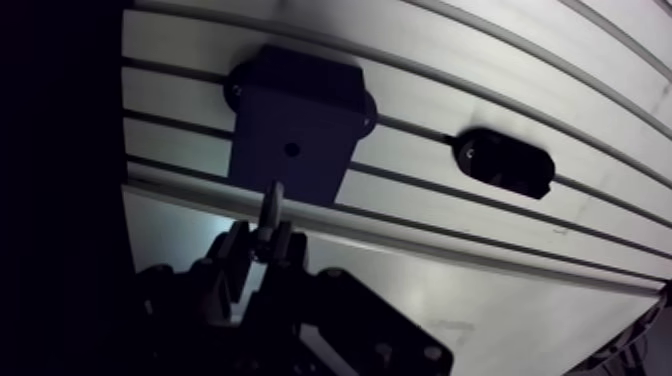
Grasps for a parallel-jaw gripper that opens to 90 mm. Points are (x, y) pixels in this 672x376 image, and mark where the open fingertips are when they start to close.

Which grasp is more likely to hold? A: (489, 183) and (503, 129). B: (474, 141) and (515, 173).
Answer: A

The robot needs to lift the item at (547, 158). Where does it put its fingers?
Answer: [[490, 190], [524, 125]]

